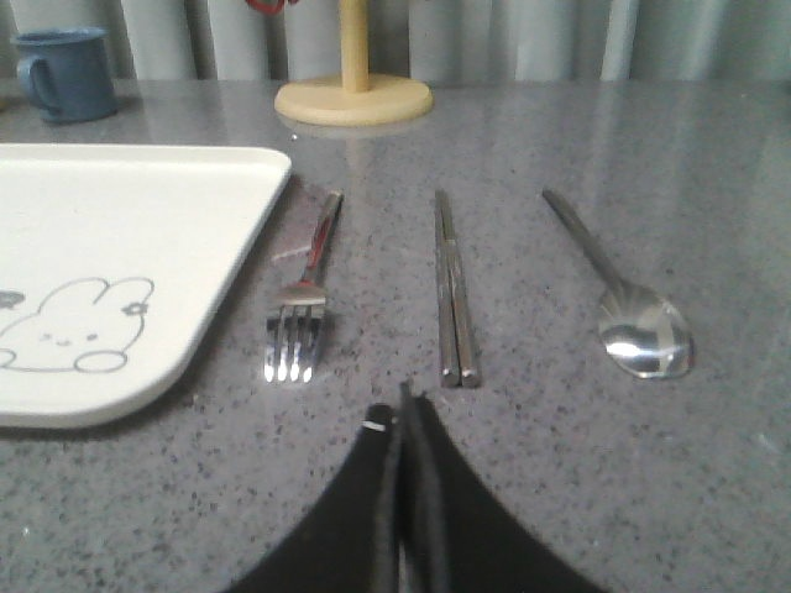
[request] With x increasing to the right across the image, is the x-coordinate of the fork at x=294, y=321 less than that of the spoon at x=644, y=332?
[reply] yes
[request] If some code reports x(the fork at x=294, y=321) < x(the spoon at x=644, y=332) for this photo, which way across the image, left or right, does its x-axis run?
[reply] right
